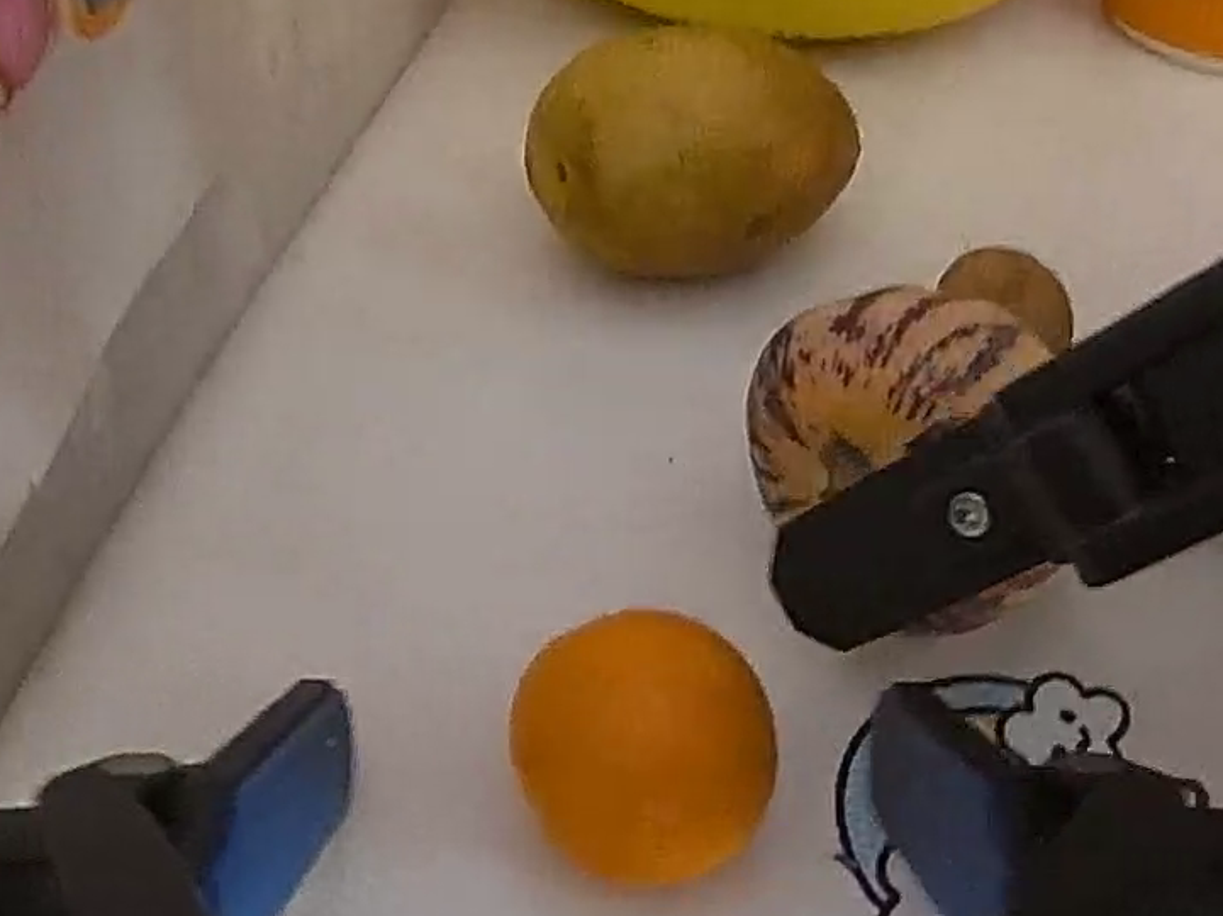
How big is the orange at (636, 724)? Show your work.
Physical size: about 3.3 cm
Edge pixels: (592, 623), (702, 875)
Apparent size = sqrt((702 - 592)^2 + (875 - 623)^2) = 275 px
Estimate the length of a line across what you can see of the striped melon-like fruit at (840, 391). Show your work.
Physical size: about 4.0 cm
Edge pixels: (749, 443), (994, 305)
Apparent size = sqrt((994 - 749)^2 + (443 - 305)^2) = 281 px
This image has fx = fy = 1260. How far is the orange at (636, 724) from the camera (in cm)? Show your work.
Distance from the camera = focal length * physical size / apparent size = 1260 * 3.3 / 275 = 15.1 cm
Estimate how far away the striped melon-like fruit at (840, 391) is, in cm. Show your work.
Distance from the camera = focal length * physical size / apparent size = 1260 * 4.0 / 281 = 17.9 cm
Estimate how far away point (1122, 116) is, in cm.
32.0
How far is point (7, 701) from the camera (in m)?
0.160
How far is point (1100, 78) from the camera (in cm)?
33.8
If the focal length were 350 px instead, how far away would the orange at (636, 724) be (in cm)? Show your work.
Distance from the camera = focal length * physical size / apparent size = 350 * 3.3 / 275 = 4.2 cm
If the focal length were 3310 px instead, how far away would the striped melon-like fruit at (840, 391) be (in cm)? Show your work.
Distance from the camera = focal length * physical size / apparent size = 3310 * 4.0 / 281 = 47.1 cm
